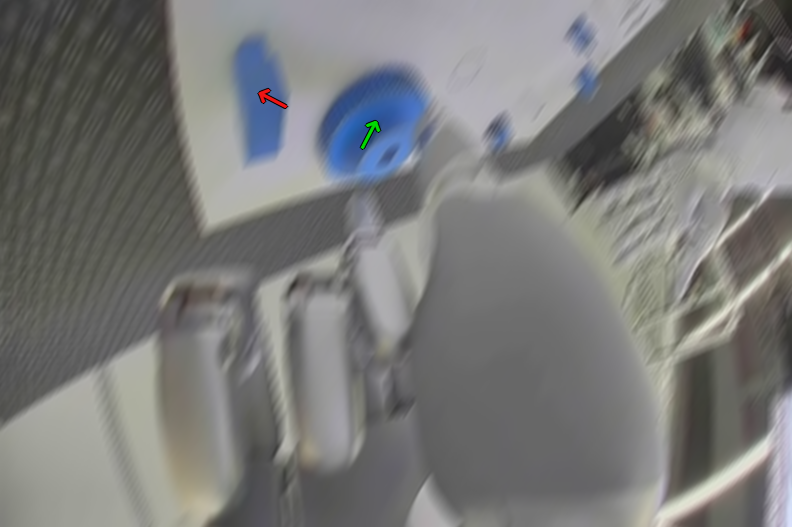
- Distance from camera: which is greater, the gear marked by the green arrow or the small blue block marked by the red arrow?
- The gear.
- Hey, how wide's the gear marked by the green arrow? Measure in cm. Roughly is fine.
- ~6 centimeters.
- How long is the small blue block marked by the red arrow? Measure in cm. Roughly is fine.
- ~3 centimeters.
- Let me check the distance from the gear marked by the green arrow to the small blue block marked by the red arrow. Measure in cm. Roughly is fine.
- ~6 centimeters.
